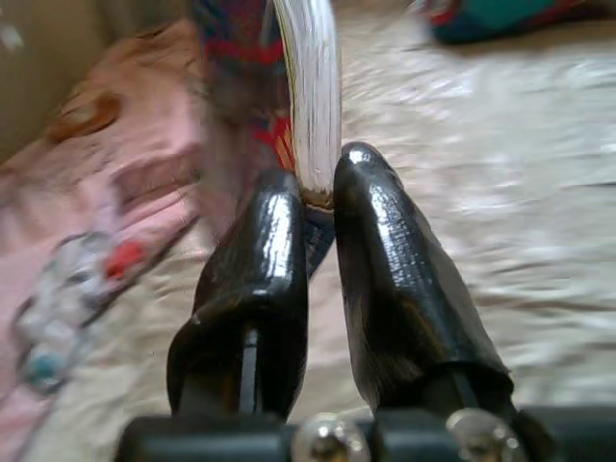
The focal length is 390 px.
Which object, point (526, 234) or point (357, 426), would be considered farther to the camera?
point (526, 234)

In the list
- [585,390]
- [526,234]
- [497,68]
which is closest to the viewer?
[585,390]

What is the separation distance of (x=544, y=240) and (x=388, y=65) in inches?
22.21

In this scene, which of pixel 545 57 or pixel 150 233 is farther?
pixel 545 57

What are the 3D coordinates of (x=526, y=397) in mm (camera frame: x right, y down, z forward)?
(224, 170, 382)

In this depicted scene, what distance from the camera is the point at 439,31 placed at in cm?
91.6

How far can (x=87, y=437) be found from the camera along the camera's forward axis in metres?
0.408

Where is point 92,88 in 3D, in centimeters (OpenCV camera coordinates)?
(-52.8, -35.2, 94.3)

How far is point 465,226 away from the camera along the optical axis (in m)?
0.546

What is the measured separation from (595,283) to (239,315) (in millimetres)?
533

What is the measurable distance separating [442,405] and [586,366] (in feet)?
1.445

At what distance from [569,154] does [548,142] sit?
1.58 inches

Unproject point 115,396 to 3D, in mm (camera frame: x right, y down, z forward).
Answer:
(-219, 193, 439)

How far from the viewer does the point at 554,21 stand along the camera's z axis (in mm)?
896

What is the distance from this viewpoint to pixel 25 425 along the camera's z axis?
1.332 ft

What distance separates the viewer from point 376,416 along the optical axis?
57 millimetres

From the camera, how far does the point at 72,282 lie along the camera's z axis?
19.35 inches

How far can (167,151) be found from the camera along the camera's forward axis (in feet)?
2.130

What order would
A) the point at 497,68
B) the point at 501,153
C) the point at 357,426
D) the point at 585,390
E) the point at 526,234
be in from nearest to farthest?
the point at 357,426, the point at 585,390, the point at 526,234, the point at 501,153, the point at 497,68

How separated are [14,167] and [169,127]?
1.133 ft

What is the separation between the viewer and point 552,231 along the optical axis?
20.36 inches

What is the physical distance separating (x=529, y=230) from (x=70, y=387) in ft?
2.037

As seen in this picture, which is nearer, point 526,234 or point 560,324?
point 560,324
